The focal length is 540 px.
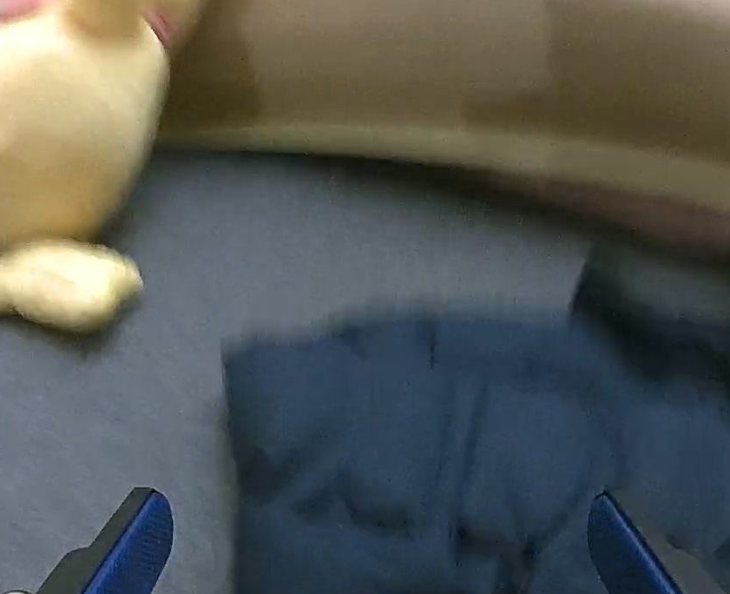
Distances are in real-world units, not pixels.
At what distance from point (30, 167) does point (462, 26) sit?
13.17 inches

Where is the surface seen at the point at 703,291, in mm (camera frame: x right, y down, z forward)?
(307, -12, 416)

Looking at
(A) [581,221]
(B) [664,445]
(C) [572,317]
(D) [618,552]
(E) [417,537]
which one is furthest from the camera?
(A) [581,221]

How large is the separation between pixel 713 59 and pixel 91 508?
543 millimetres

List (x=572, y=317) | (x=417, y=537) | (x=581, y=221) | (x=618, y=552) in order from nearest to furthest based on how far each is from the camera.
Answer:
(x=618, y=552) → (x=417, y=537) → (x=572, y=317) → (x=581, y=221)

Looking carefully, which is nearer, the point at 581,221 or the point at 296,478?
the point at 296,478

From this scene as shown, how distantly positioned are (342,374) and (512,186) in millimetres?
332

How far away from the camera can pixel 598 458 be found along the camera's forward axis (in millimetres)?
220

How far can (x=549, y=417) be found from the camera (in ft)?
0.78

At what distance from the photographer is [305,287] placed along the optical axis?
337 mm

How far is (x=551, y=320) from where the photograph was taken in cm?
29.5

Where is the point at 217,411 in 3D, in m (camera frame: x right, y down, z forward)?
(-0.072, 0.055, 0.250)

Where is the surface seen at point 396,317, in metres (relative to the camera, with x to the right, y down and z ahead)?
(0.016, 0.011, 0.276)

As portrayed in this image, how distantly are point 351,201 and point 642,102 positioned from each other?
26.9 centimetres

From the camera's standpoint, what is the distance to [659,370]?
268mm

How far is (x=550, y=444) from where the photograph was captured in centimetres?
22.4

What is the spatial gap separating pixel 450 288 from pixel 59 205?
0.840 ft

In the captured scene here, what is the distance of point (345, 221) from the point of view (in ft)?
1.34

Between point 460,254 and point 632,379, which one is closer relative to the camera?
point 632,379

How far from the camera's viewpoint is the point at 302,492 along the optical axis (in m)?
0.18

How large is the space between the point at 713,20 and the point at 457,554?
1.520 ft

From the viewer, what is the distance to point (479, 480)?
204mm
